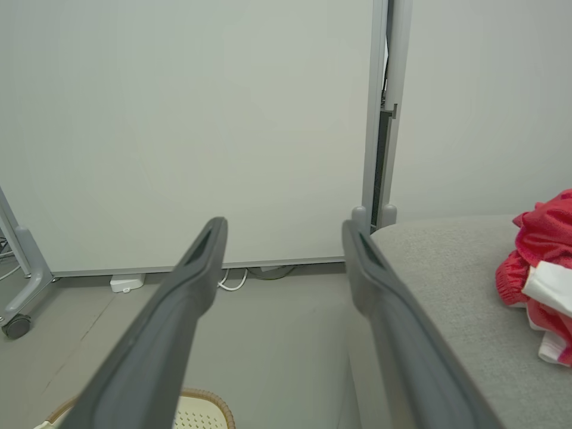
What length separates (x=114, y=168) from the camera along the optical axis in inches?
28.60

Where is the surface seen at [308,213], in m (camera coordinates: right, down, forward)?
(0.060, -0.004, 0.795)

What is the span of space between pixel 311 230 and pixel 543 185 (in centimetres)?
63.5

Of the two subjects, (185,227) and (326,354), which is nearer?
(326,354)

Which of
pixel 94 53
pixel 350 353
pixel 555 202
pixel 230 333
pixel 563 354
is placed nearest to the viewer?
pixel 563 354

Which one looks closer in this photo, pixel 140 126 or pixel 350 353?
pixel 350 353

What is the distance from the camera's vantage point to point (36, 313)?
0.831 m

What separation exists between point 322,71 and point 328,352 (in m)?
0.636

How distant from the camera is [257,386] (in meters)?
0.611

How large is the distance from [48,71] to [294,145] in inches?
22.58

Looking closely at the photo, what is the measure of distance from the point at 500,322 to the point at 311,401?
43.1 cm

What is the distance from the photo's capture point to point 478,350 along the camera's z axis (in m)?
0.261

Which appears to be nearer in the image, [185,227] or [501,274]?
[501,274]

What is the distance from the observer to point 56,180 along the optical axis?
74.0 centimetres

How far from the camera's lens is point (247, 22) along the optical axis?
0.583m

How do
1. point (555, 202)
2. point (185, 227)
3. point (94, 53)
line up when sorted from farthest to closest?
point (185, 227)
point (94, 53)
point (555, 202)

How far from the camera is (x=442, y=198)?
0.776 metres

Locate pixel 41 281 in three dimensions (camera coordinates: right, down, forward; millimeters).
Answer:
(-733, 201, 846)

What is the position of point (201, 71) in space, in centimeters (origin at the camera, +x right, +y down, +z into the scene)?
(-18.4, -31.1, 62.6)

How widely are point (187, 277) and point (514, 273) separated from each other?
1.087 feet

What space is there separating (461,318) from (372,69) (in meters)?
0.540

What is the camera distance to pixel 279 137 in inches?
27.42

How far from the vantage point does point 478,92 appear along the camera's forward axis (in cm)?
64.3
